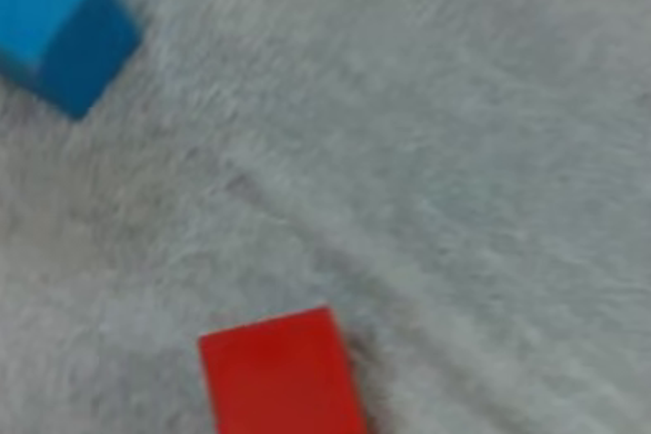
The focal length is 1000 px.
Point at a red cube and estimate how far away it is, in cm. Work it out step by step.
Location: (283, 396)
Edges: (213, 415), (355, 379)
Size in pixels = √((355 - 213)² + (415 - 379)²) = 146 px
True size ≈ 4.4 cm
Depth = focal length × true size / size in pixels = 1000 × 4.4 / 146 = 30.1 cm
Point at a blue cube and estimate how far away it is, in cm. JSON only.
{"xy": [37, 23], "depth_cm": 32.6}
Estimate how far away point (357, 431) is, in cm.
29.8
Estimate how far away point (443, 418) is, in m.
0.323
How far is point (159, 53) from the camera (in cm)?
36.4
